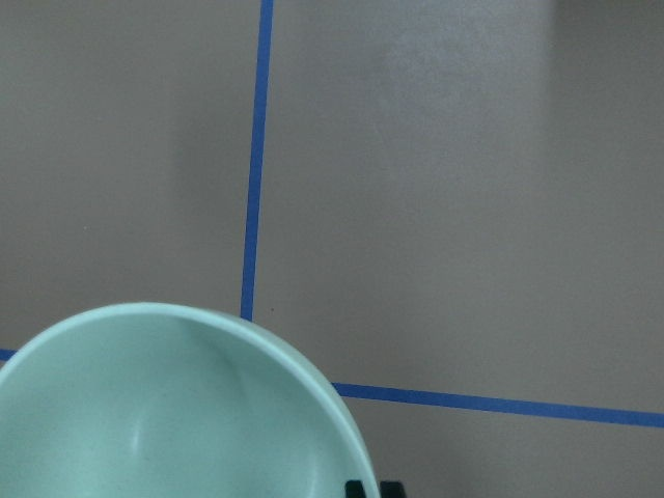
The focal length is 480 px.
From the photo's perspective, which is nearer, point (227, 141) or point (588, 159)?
point (588, 159)

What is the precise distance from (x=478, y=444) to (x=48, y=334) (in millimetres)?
301

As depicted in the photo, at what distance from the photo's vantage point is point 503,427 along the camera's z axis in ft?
1.16

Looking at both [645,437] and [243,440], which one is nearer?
[243,440]

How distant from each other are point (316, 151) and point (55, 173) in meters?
0.22

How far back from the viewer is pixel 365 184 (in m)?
0.37

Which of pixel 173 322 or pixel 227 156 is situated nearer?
pixel 173 322

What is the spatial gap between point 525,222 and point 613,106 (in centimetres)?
10.3

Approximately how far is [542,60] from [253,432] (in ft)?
1.05

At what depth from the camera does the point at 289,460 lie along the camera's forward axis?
190 mm

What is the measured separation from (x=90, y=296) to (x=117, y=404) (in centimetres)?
23.6

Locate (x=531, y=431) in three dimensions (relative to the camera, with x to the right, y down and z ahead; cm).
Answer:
(14.6, 13.5, 35.0)

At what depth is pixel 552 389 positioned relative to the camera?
0.35 metres

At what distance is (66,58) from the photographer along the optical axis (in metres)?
0.40

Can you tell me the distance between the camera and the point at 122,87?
392mm

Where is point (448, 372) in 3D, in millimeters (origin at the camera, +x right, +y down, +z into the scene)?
(87, 94, 358)

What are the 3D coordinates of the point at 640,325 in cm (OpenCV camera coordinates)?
(21.9, 5.6, 34.0)

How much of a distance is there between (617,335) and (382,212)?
7.50 inches

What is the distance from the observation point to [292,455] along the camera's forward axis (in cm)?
19.0

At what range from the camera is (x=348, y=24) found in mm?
367

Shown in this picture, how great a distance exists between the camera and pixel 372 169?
0.36 meters
